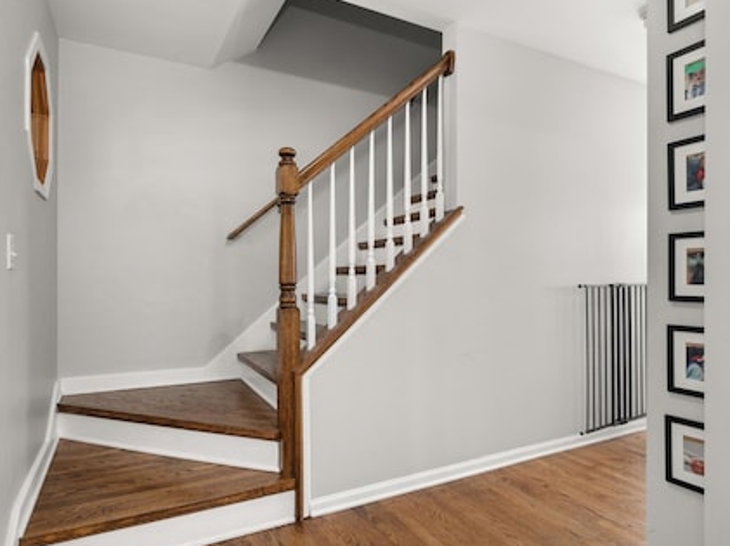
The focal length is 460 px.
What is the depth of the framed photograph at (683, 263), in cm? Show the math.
Edge pixels: (686, 233), (685, 302)
Real size ≈ 24.3 cm
Size in pixels = sqrt((686 - 685)^2 + (302 - 233)^2) = 69 px
Depth = focal length * real size / size in pixels = 460 * 24.3 / 69 = 162.0 cm
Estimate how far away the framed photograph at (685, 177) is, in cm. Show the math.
Edge pixels: (686, 138), (687, 208)
Real size ≈ 24.7 cm
Size in pixels = sqrt((687 - 686)^2 + (208 - 138)^2) = 70 px
Depth = focal length * real size / size in pixels = 460 * 24.7 / 70 = 162.3 cm
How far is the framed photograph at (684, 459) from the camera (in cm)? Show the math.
Edge pixels: (684, 418), (684, 487)
Real size ≈ 24.1 cm
Size in pixels = 487 - 418 = 69 px
Depth = focal length * real size / size in pixels = 460 * 24.1 / 69 = 160.7 cm
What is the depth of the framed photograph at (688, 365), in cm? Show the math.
Edge pixels: (684, 325), (684, 394)
Real size ≈ 24.2 cm
Size in pixels = 394 - 325 = 69 px
Depth = focal length * real size / size in pixels = 460 * 24.2 / 69 = 161.3 cm
